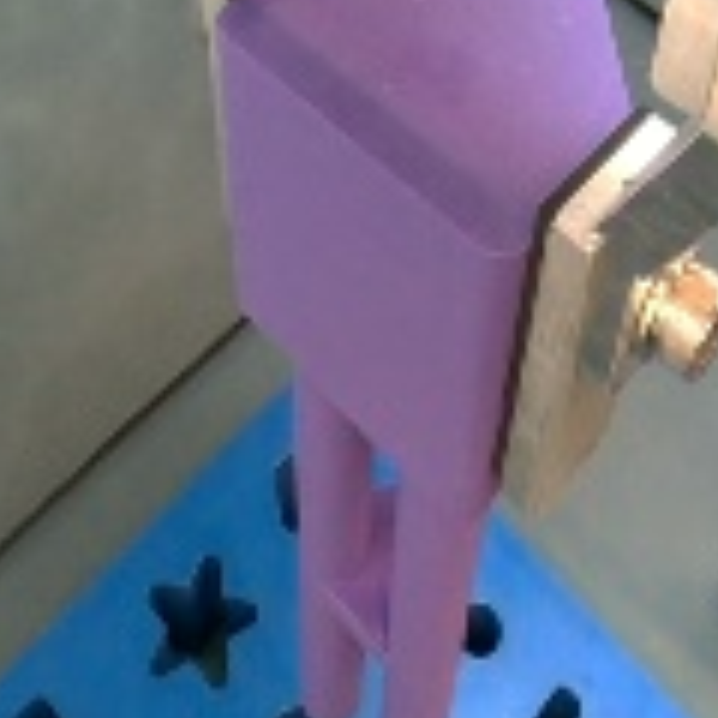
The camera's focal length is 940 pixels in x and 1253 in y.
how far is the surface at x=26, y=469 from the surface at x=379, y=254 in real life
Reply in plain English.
The surface at x=26, y=469 lies at a distance from the surface at x=379, y=254 of about 34.7 centimetres.

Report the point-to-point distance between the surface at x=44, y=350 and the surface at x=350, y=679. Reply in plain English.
In the real scene, the surface at x=44, y=350 and the surface at x=350, y=679 are separated by 26.1 centimetres, point to point.

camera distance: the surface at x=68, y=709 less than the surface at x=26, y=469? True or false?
true

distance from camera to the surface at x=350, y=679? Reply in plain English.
The surface at x=350, y=679 is at a depth of 23.4 centimetres.

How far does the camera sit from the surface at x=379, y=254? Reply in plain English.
The z-distance from the camera to the surface at x=379, y=254 is 13.8 centimetres.

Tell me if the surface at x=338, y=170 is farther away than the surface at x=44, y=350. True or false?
false

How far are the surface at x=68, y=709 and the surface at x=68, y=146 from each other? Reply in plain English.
Straight-line distance, the surface at x=68, y=709 to the surface at x=68, y=146: 19.6 centimetres.

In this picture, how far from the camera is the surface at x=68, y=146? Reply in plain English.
Judging by eye, the surface at x=68, y=146 is 44.0 centimetres from the camera.

